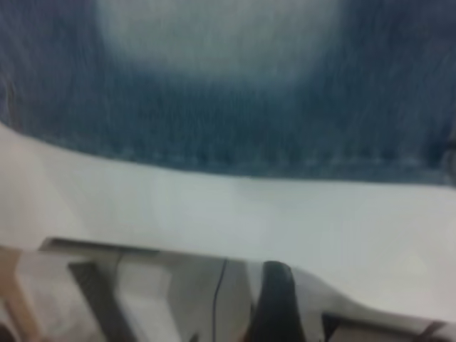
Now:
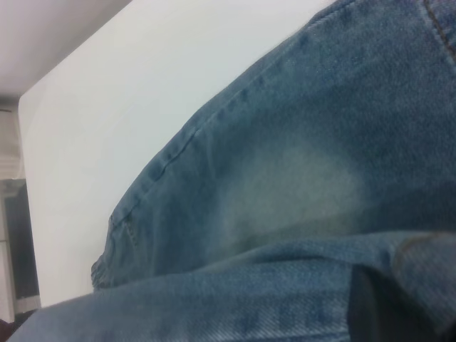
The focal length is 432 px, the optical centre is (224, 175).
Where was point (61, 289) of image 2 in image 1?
out of view
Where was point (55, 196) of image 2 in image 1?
out of view
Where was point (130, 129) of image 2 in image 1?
out of view
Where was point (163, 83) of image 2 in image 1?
out of view
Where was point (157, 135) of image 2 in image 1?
out of view
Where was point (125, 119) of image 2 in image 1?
out of view
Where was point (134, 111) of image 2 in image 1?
out of view
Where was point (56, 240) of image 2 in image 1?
out of view
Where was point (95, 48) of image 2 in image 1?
out of view
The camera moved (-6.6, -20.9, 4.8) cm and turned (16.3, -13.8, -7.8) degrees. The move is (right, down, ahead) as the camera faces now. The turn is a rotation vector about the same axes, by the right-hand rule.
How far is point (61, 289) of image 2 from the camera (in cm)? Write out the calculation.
In image 1: out of view, so can't triangulate
Depth by eye ≈ 67.9 cm
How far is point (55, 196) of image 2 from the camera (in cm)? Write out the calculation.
In image 1: out of view, so can't triangulate
Depth by eye ≈ 67.0 cm
